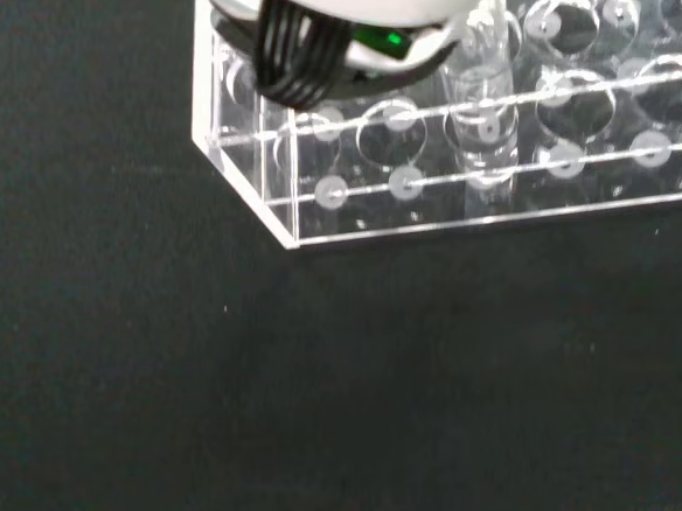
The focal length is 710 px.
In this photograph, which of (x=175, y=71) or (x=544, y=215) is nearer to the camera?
(x=544, y=215)

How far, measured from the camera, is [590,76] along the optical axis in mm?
221

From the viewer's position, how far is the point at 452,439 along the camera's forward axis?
19.7 centimetres

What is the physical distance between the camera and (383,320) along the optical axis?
0.21 metres

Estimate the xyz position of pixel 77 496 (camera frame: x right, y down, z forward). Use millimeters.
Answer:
(-78, 72, 213)

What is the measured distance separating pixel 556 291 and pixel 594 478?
5.1 cm

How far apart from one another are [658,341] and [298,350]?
100mm

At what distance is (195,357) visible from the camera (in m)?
0.22

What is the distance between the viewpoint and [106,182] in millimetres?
248

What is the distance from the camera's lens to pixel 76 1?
0.28 m

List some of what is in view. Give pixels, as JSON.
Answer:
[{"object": "test tube", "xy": [479, 103]}]

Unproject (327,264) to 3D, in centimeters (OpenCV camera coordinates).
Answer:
(-0.4, 0.3, 22.1)

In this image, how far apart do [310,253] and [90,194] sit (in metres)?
0.08

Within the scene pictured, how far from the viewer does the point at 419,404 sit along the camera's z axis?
201 millimetres

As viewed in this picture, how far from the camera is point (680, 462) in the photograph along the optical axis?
184 mm

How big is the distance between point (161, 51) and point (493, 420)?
0.572 ft

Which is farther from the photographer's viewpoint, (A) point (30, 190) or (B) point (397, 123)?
(A) point (30, 190)

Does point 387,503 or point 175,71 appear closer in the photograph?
point 387,503
